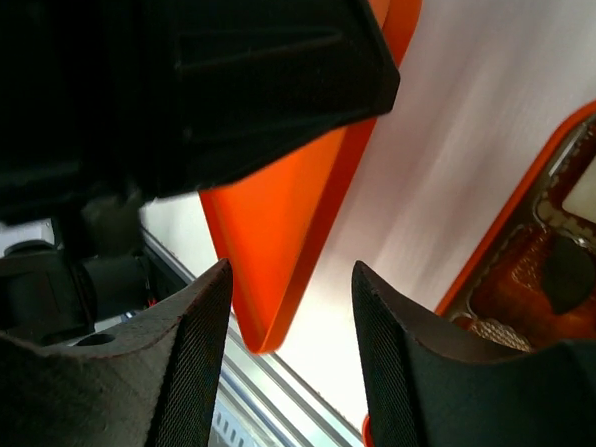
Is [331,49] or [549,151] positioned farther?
[549,151]

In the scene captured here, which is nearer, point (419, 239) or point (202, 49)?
point (202, 49)

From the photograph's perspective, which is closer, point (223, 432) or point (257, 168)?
point (257, 168)

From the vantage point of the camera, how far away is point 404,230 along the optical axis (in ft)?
0.714

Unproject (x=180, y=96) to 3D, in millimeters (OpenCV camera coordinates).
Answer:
(-20, -22, 67)

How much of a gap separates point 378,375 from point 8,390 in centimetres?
7.8

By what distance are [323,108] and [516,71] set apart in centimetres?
12.0

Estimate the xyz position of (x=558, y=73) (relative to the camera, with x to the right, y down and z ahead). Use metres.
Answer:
(0.108, -0.062, 0.161)

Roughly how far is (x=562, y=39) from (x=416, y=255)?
0.383 feet

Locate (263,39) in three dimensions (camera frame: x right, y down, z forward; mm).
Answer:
(-7, -37, 79)

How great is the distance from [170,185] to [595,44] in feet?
0.567

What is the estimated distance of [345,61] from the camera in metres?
0.098

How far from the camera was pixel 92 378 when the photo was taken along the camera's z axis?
47mm

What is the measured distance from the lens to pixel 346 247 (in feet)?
0.804

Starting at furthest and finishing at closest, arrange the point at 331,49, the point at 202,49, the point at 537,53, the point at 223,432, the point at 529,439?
the point at 223,432 → the point at 537,53 → the point at 331,49 → the point at 202,49 → the point at 529,439

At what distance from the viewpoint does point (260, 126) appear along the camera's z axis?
0.290ft

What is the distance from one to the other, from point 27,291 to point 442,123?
1.049ft

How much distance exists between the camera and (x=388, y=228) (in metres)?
0.224

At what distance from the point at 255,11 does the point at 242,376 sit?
0.316 m

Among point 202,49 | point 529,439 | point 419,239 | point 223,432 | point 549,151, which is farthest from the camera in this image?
point 223,432

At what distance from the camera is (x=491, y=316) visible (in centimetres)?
15.2

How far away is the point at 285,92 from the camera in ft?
0.293

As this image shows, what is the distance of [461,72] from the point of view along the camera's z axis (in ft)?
0.609
